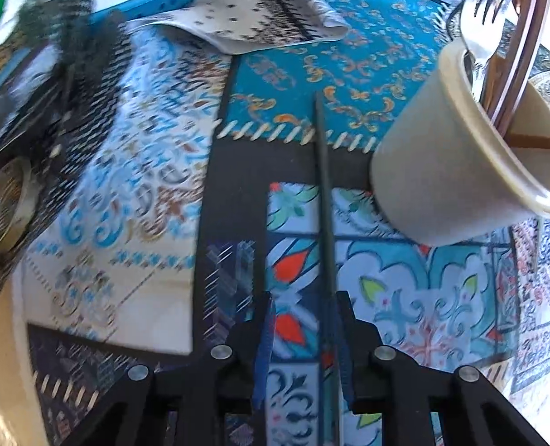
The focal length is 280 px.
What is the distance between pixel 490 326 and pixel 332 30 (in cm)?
29.5

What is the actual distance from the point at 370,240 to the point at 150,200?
13.5 centimetres

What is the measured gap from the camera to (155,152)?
6.40 inches

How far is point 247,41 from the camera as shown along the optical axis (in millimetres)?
197

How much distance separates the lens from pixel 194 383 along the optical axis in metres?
0.063

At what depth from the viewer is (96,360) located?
12.1 centimetres

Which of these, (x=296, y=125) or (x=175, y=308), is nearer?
(x=175, y=308)

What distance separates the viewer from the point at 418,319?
14.9 cm

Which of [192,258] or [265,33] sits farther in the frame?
[265,33]

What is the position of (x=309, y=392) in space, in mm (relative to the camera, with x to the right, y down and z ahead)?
(17, 93, 132)

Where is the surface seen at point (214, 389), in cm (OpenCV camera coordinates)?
(-1.7, 4.3, 6.2)

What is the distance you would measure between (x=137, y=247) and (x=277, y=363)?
101mm

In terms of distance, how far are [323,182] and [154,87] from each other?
143mm

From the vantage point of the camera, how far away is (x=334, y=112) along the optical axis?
0.187 m

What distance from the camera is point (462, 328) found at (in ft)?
0.492

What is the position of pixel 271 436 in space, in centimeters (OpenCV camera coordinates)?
(-0.6, 11.9, 12.2)

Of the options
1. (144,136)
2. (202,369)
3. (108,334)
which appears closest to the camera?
(202,369)

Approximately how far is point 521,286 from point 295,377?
0.208 metres

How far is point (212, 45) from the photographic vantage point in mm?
193

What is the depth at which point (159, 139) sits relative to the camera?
0.542ft

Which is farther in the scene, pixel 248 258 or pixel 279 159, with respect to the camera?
pixel 279 159

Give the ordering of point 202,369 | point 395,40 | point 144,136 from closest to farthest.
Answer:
point 202,369, point 144,136, point 395,40

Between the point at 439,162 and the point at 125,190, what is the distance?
0.173 m
